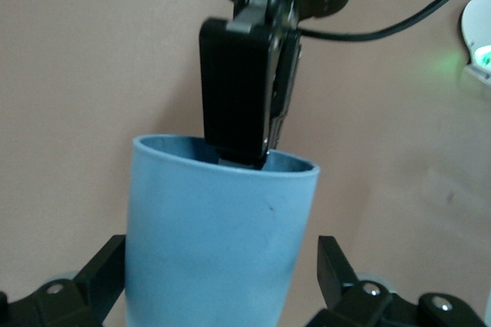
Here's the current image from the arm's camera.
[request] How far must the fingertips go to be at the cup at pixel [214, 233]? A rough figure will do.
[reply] Around 0.06 metres
